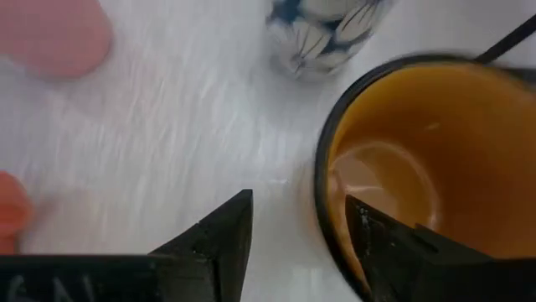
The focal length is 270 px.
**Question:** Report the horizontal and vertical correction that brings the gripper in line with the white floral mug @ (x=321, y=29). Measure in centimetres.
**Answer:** The offset is 1.7 centimeters to the right and 6.6 centimeters up.

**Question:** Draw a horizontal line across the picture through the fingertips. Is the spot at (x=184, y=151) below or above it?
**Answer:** The spot at (x=184, y=151) appears above the fingertips in the picture.

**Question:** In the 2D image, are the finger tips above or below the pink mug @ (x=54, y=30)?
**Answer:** The finger tips appear below the pink mug @ (x=54, y=30) in the 2D image.

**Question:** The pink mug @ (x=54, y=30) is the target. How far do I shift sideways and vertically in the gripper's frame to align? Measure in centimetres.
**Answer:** The alignment correction needed for the pink mug @ (x=54, y=30) in the gripper frame is 13.9 centimeters to the left and 6.8 centimeters up.

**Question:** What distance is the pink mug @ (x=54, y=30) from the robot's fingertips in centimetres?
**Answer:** Estimated at 17.4 centimeters.

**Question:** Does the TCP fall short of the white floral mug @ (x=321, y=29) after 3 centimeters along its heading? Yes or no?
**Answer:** Yes

